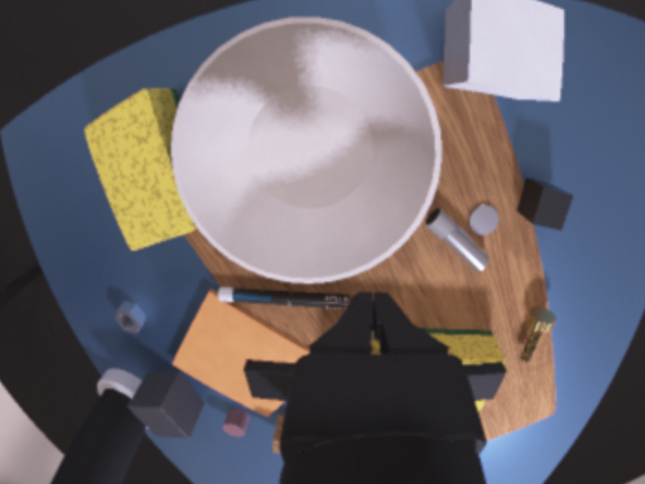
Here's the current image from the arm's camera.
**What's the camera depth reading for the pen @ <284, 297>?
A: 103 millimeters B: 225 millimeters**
B

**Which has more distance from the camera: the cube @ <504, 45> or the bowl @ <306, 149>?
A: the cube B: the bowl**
B

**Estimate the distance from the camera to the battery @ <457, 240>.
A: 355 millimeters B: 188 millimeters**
B

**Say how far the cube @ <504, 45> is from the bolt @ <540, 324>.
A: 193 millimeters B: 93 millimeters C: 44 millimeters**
A

